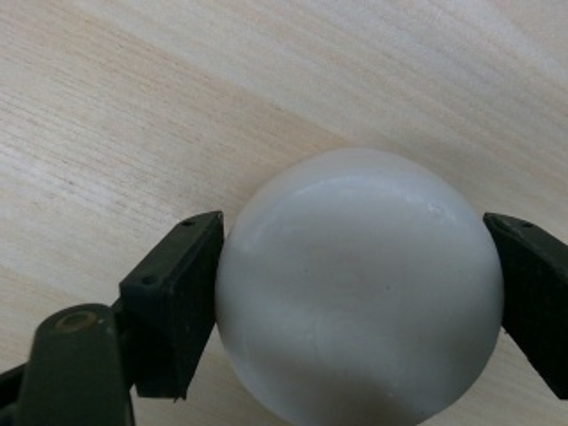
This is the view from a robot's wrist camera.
Depth to pixel (290, 32), please. [inches] A rough figure will do. Leave out the unit.
=> 4
For this image, is pixel (45, 103) less than 8in away from the camera?
=> Yes.
What's the camera depth reading for pixel (256, 45), in inches? A rough figure will do. Leave out the unit.
=> 4
